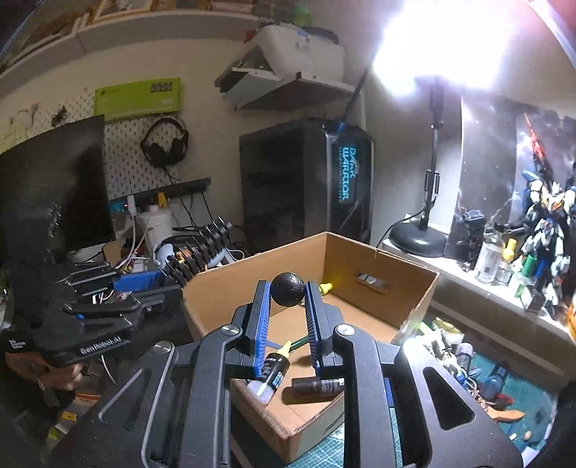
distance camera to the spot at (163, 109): 68.7 cm
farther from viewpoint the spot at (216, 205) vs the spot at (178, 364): the spot at (216, 205)
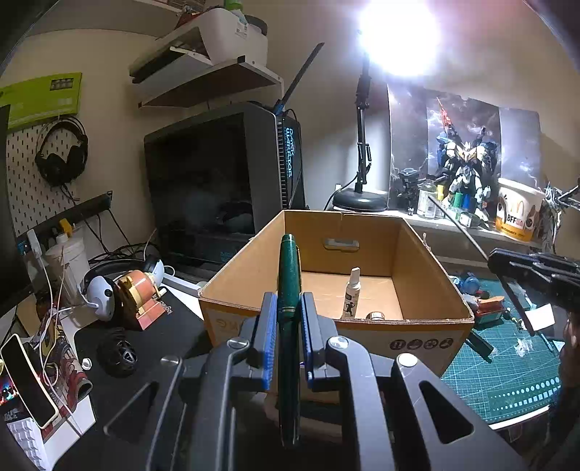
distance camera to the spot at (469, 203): 44.7 cm
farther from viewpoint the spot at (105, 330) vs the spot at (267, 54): the spot at (267, 54)
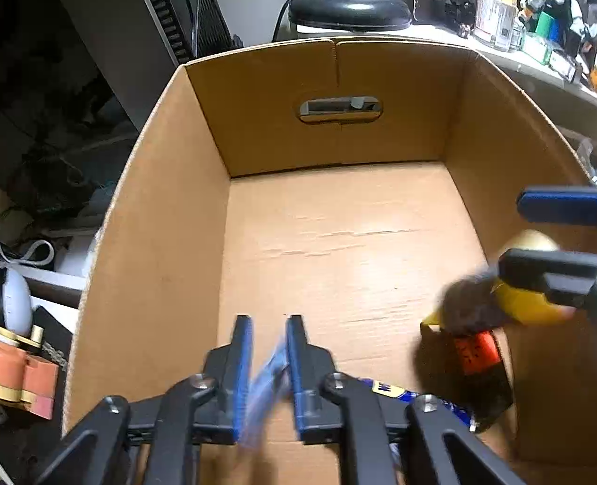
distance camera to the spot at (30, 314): 24.4 cm
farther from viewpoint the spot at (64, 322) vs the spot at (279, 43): the spot at (64, 322)
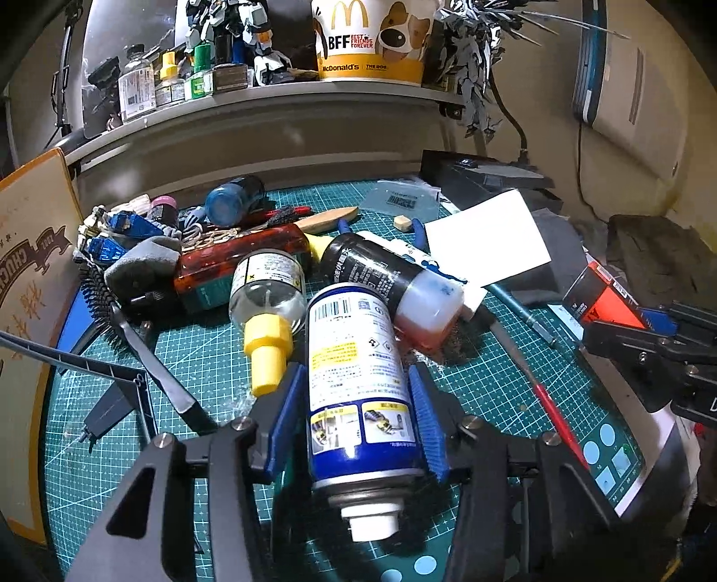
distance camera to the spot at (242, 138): 33.6 cm
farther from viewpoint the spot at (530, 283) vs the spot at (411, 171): the spot at (411, 171)
